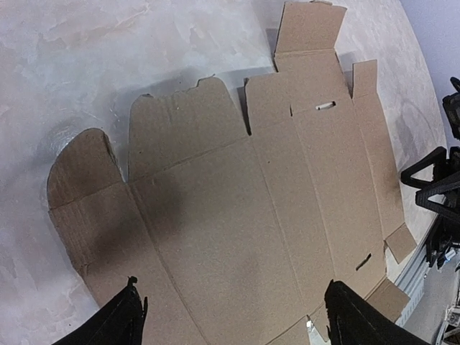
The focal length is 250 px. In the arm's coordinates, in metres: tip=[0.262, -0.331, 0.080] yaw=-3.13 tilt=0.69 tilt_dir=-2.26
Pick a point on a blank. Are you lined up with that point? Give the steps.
Blank: pixel (273, 180)
Where the gripper would land, going straight down: (181, 256)
Error right in the image ≈ 0.073 m
Error up in the image ≈ 0.049 m
Image right, in the arm's axes = (cos(yaw), sin(yaw)) = (cos(-3.13), sin(-3.13)) = (-1.000, -0.012)
Image up, in the arm's axes = (-sin(yaw), cos(yaw)) = (0.012, -1.000)
Move = error right × image right + error up × image up = 0.073 × (-1.000, -0.012) + 0.049 × (0.012, -1.000) = (-0.072, -0.050) m
Target = tip + move = (0.262, -0.331) + (-0.072, -0.050) = (0.190, -0.381) m
Length of the move = √((-0.072)² + (-0.050)²) = 0.088 m
Lined up (within 0.02 m)? 0.088 ≥ 0.02, so no
